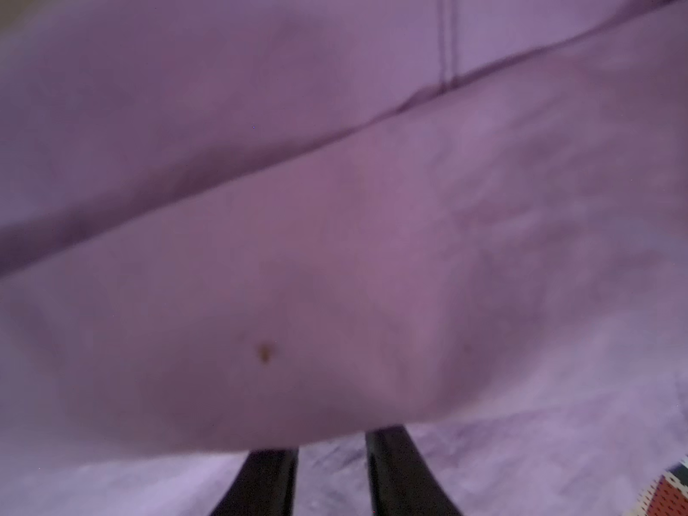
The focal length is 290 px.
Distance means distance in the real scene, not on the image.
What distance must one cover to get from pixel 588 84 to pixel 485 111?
1.11 inches

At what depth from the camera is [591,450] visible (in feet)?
0.459

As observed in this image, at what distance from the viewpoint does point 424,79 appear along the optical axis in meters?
0.072

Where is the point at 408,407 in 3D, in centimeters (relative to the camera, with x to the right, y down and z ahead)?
(2.2, 4.7, 10.0)

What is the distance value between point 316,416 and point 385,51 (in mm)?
96

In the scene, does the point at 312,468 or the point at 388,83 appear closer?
the point at 388,83

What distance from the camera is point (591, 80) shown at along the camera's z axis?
7.8cm

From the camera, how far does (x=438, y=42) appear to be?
69mm

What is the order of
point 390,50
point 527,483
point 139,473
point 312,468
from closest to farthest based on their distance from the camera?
1. point 390,50
2. point 139,473
3. point 312,468
4. point 527,483

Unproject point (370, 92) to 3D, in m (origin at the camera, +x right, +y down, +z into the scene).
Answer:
(0.006, -0.038, 0.071)

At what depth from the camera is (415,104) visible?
74 mm

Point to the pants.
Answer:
(315,223)

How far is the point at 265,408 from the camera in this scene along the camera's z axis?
3.42 inches

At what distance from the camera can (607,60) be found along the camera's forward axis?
7.8cm

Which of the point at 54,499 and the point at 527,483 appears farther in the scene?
the point at 527,483

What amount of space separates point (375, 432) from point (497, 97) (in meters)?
0.091

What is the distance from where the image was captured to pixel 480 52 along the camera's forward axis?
0.072 m
